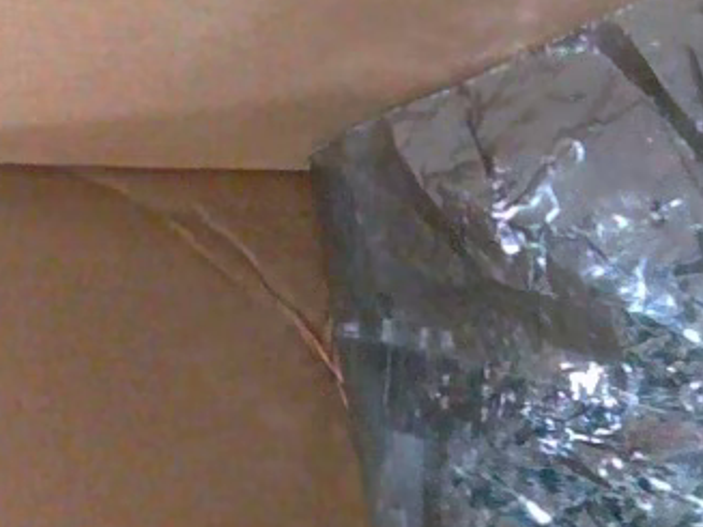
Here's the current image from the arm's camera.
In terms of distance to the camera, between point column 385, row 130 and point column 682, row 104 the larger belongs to point column 385, row 130.
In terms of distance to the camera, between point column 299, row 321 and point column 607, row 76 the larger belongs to point column 299, row 321.
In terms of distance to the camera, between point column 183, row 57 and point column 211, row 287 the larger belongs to point column 211, row 287.
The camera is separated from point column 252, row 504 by 23.4 centimetres.
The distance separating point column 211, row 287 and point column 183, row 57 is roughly 9.1 centimetres.
